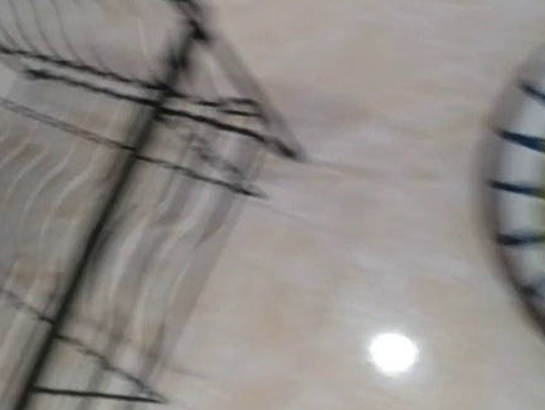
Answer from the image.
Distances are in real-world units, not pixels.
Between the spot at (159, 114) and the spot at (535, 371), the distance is 22.3 centimetres.
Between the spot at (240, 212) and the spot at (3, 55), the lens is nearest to the spot at (240, 212).
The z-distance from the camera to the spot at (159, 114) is 26.5 centimetres.
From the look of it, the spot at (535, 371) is 30.3 centimetres from the camera.
